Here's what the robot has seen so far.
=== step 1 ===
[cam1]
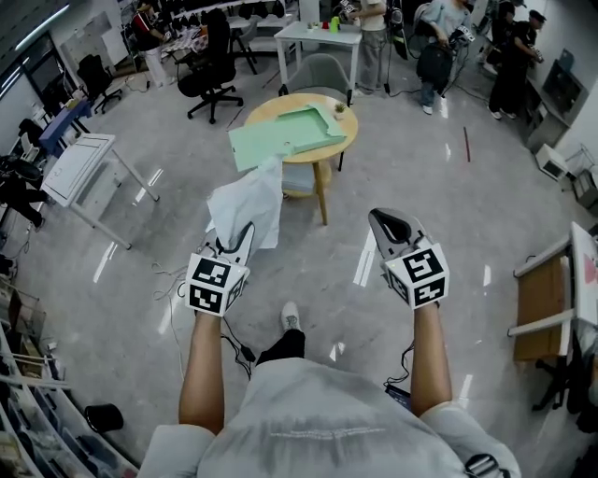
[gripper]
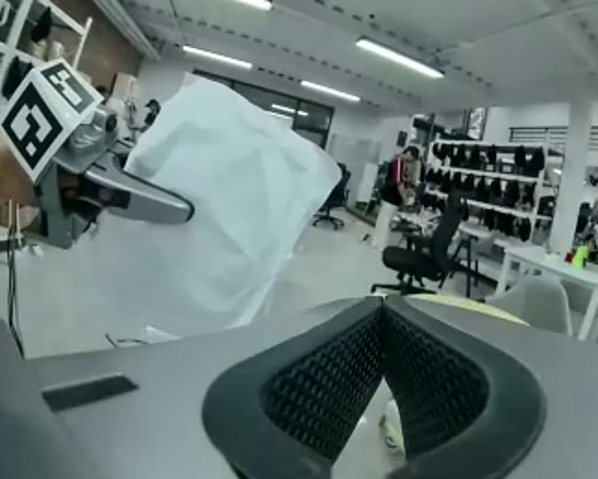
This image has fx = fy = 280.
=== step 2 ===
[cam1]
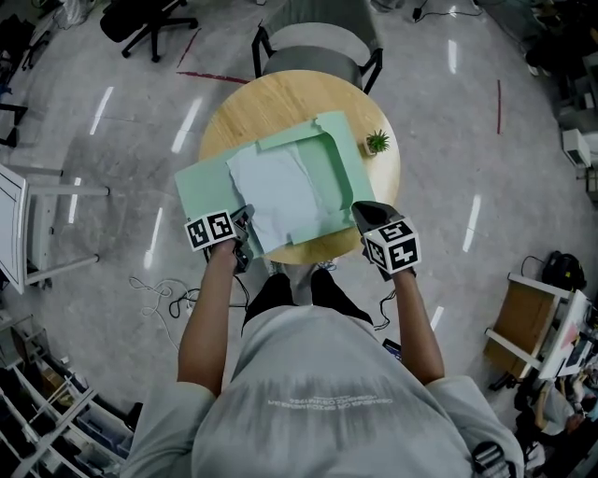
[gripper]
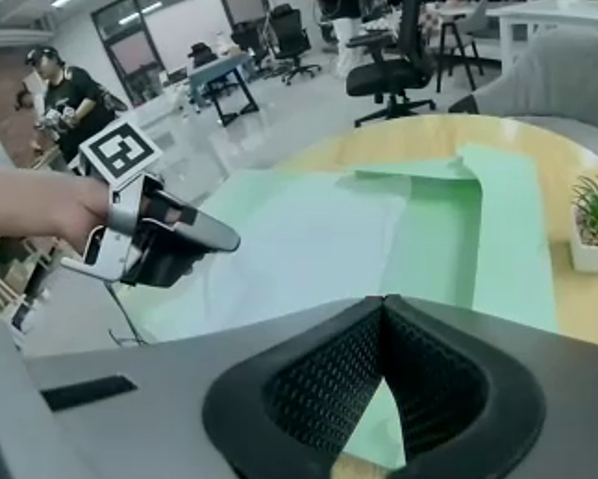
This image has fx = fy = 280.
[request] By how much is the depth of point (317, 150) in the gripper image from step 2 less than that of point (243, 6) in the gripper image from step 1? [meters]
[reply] 2.35 metres
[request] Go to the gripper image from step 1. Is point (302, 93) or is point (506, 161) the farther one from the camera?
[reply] point (302, 93)
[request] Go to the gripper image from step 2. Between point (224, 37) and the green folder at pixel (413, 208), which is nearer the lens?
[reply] the green folder at pixel (413, 208)
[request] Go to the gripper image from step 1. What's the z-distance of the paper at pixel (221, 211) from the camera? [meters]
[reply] 0.30 metres
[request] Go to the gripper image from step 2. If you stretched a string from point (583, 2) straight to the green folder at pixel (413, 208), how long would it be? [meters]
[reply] 1.66 metres
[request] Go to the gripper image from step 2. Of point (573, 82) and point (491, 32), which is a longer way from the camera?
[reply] point (491, 32)
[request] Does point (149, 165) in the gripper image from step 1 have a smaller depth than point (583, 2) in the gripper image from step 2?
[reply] yes
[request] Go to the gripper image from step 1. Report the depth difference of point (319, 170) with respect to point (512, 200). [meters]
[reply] -2.34 metres
